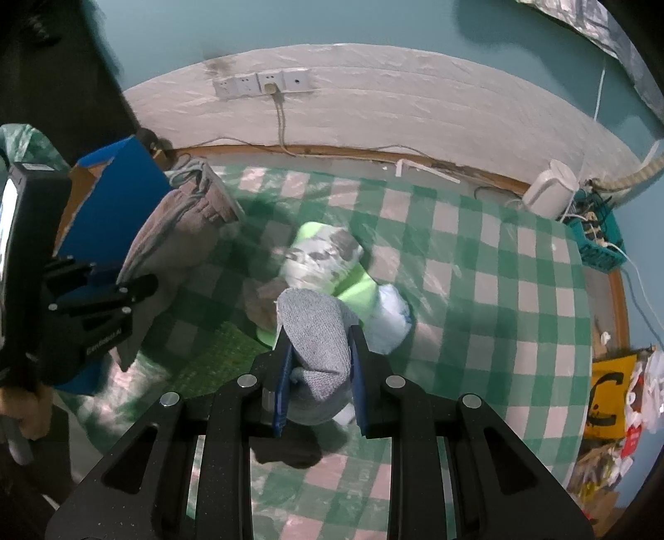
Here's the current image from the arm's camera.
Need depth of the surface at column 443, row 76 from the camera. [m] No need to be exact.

The surface at column 443, row 76 sits about 0.49 m away.

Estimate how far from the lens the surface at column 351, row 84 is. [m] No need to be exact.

Somewhere near 0.60 m.

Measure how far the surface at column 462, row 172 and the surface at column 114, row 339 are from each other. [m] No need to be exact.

About 0.98 m apart.

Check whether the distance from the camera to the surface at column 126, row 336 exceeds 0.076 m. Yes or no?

Yes.

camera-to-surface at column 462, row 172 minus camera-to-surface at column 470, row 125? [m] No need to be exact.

The surface at column 462, row 172 is 0.17 m farther back.

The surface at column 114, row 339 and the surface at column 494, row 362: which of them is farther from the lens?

Farther: the surface at column 494, row 362

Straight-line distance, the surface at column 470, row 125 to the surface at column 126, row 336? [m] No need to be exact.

Looks like 0.89 m.

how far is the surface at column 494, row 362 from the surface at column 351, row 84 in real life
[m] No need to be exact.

Approximately 0.75 m.

